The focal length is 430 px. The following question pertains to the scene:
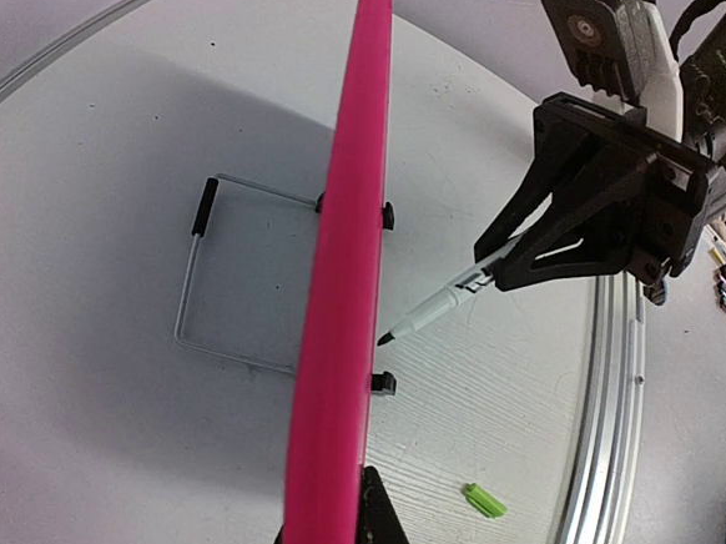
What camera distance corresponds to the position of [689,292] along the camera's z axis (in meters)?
0.578

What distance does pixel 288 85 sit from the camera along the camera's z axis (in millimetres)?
449

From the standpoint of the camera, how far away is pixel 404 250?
403 millimetres

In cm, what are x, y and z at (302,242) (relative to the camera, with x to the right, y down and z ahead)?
(-5.3, -2.5, 36.6)

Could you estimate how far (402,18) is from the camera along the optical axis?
0.642 meters

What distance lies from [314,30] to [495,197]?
333 millimetres

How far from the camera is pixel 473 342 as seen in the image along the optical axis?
38.5 centimetres

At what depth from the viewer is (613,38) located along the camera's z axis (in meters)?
0.119

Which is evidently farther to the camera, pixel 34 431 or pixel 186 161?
pixel 186 161

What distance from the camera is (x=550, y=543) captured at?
319 mm

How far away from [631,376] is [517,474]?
214 millimetres

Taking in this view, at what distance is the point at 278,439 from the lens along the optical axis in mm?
287

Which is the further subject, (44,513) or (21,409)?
(21,409)

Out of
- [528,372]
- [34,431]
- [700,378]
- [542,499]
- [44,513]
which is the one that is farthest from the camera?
[700,378]

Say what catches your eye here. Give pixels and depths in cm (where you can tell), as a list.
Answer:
- wire stand (206, 207)
- green marker cap (484, 500): 31.1 cm

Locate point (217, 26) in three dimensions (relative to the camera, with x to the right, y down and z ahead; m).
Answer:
(-0.183, -0.314, 0.459)

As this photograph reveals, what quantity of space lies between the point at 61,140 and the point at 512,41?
2.197 feet

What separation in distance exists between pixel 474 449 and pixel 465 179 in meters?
0.300
